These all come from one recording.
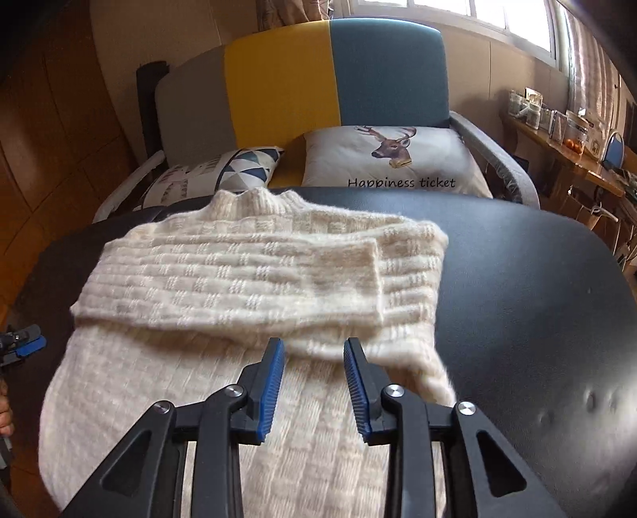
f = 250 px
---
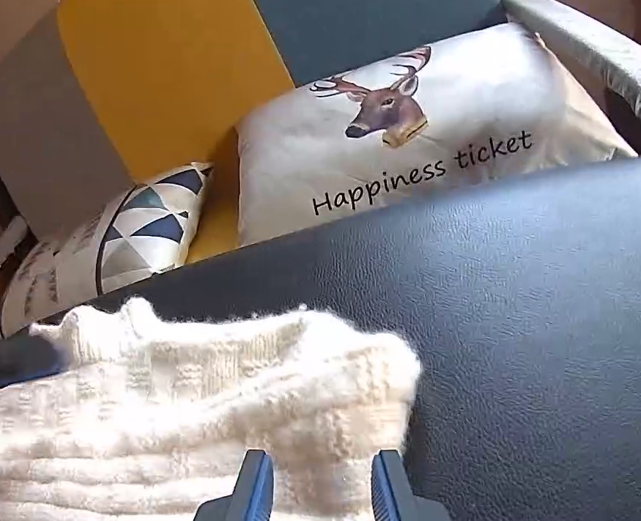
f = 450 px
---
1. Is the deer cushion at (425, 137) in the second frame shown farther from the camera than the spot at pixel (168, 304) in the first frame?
Yes.
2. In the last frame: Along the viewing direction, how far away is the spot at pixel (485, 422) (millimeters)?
151 millimetres.
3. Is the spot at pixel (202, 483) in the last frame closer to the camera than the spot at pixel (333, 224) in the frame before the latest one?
Yes.
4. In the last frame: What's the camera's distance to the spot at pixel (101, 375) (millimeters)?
238 millimetres.
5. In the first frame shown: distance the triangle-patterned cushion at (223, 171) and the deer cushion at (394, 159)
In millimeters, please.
472 millimetres.
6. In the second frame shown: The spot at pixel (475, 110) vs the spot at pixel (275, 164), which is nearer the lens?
The spot at pixel (475, 110).
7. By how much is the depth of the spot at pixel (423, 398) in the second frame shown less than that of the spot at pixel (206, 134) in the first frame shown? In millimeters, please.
584 millimetres.
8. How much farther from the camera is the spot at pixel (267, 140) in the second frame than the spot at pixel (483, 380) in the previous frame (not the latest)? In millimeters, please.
474 millimetres.
